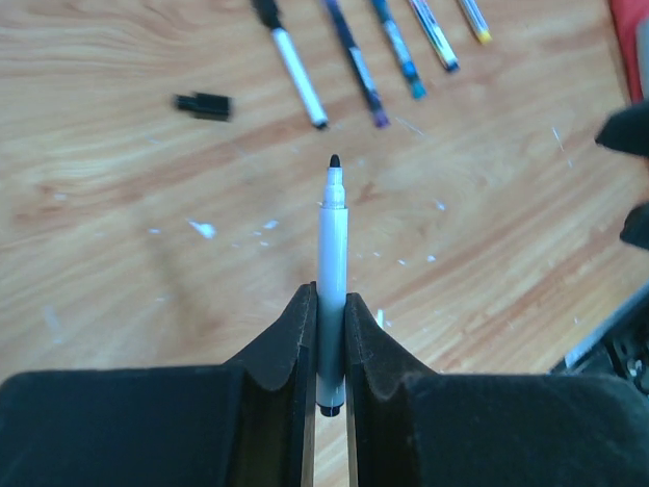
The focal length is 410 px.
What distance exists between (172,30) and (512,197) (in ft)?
0.948

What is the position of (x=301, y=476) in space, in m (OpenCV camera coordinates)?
(-0.005, 0.049, 0.085)

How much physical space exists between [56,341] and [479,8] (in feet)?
1.343

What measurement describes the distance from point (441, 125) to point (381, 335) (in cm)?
26.9

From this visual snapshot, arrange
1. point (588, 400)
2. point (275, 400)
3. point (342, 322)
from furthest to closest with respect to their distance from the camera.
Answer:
point (342, 322) > point (275, 400) > point (588, 400)

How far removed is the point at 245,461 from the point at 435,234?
0.282 m

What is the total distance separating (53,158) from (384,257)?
0.695 ft

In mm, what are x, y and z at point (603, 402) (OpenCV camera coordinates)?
(22, 13, 31)

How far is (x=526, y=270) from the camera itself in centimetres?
34.2

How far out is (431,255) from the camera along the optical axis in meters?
0.308

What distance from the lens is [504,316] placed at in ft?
1.075

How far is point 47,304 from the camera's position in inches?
8.51

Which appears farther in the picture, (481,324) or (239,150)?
(481,324)

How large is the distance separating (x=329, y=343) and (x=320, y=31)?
0.251 m

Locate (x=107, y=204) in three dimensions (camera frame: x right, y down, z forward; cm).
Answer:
(-12.3, -2.2, 23.2)

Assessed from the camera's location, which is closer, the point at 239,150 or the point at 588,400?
the point at 588,400

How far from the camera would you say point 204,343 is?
0.242 metres

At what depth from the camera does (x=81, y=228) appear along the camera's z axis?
0.741 feet

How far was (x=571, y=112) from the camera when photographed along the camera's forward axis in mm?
387

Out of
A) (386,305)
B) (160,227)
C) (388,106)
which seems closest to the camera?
(160,227)

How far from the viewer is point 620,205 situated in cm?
39.9

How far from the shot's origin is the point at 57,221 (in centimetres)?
22.2

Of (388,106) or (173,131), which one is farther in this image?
(388,106)
